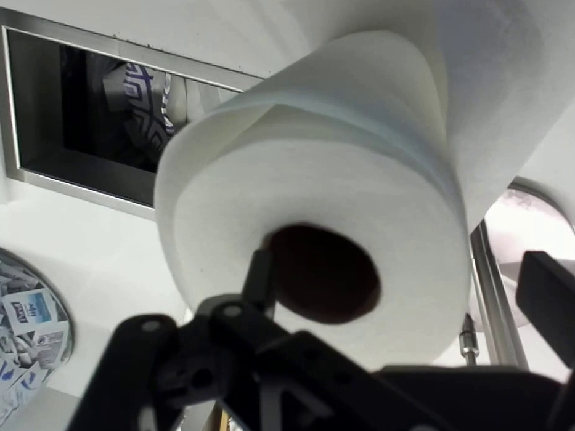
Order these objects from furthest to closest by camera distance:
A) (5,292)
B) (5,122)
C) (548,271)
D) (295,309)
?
(5,292) → (5,122) → (295,309) → (548,271)

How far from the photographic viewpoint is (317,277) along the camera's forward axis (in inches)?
6.72

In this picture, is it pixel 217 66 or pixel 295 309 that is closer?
pixel 295 309

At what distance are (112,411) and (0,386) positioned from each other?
55.2 cm

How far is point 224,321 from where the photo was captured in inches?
4.38

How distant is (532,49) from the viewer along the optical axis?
1.153 feet

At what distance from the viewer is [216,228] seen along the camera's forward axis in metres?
0.16

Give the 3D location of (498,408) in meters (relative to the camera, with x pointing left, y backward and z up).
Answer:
(-0.040, -0.083, -0.036)

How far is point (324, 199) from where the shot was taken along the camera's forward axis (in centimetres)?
14.5

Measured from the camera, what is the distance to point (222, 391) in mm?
117

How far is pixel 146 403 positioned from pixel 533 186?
0.41m

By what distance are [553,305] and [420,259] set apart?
4.1cm

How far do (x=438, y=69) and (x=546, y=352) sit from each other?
33.6cm

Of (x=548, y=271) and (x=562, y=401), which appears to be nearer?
(x=562, y=401)

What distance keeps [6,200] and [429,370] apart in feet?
1.95

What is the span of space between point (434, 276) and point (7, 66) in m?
0.50

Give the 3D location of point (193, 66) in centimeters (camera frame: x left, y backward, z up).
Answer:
(8.8, -43.2, 14.1)

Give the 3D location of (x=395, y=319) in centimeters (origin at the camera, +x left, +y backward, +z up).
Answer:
(-3.9, -16.2, -3.8)

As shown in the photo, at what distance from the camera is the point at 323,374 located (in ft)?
0.28

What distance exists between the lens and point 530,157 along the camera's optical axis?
15.51 inches

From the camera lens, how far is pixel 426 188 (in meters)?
0.14

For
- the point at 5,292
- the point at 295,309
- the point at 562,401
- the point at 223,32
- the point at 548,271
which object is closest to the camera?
the point at 562,401

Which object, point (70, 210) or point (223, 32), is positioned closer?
point (223, 32)
